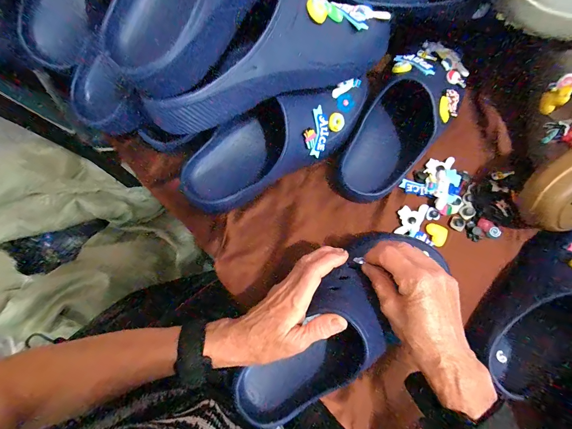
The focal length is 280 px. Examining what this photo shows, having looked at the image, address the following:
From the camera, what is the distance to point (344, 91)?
0.390 meters

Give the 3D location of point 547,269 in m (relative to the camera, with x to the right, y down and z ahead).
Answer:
(0.321, 0.068, 0.347)

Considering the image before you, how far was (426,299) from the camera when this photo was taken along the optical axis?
0.246 metres

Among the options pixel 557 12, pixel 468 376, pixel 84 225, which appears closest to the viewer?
pixel 468 376

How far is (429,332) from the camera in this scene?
0.243m

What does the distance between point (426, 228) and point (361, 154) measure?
0.140 m

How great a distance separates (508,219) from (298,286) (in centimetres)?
31.8

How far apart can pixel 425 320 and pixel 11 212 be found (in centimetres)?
108.6

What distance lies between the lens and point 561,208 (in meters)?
0.321

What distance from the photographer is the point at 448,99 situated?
37.9 centimetres

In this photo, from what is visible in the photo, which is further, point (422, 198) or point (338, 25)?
point (422, 198)

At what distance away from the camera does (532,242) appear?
389 millimetres

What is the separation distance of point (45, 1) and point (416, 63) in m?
0.494

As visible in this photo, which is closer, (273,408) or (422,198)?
(273,408)

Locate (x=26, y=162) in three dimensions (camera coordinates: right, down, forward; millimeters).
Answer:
(-745, -149, 809)

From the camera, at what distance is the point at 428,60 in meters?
0.394

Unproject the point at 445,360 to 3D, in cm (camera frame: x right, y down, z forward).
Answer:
(13.4, 12.3, 23.7)

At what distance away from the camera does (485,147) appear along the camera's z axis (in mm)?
426

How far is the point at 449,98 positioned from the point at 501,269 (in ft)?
0.809

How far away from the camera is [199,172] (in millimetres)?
393

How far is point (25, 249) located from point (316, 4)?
3.293 feet

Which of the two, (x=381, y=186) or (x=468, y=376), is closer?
(x=468, y=376)

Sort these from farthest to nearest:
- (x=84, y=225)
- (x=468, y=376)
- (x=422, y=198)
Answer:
1. (x=84, y=225)
2. (x=422, y=198)
3. (x=468, y=376)
